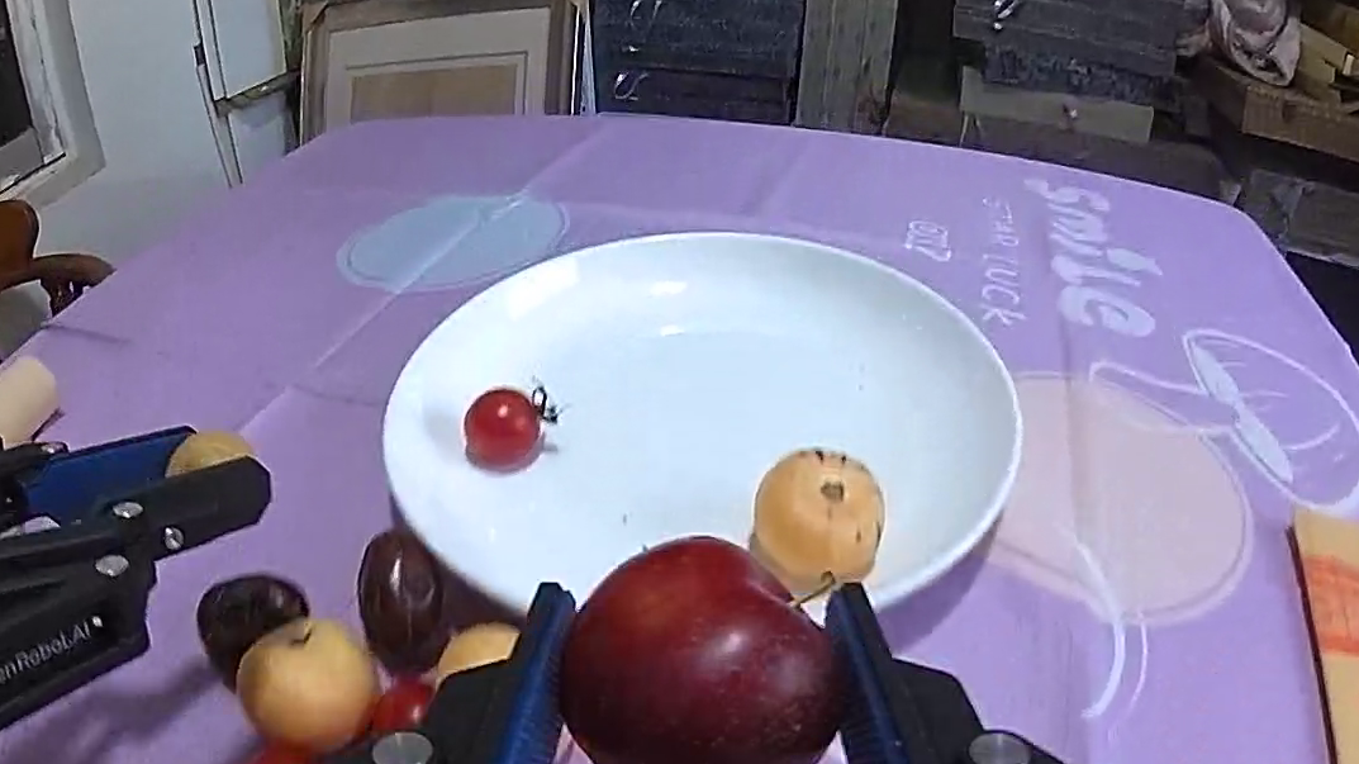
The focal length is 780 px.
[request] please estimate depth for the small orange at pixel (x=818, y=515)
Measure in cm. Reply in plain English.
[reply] The small orange at pixel (x=818, y=515) lies at roughly 24.9 centimetres from the camera.
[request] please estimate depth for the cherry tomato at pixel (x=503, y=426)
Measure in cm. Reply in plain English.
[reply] The cherry tomato at pixel (x=503, y=426) lies at roughly 30.1 centimetres from the camera.
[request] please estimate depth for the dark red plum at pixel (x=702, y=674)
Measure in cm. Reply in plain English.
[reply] The dark red plum at pixel (x=702, y=674) lies at roughly 9.3 centimetres from the camera.
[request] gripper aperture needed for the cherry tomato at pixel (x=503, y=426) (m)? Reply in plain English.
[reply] For the cherry tomato at pixel (x=503, y=426), the width is 0.033 metres.
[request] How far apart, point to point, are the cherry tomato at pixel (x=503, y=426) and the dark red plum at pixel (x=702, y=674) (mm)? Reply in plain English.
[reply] The straight-line distance between the cherry tomato at pixel (x=503, y=426) and the dark red plum at pixel (x=702, y=674) is 223 millimetres.
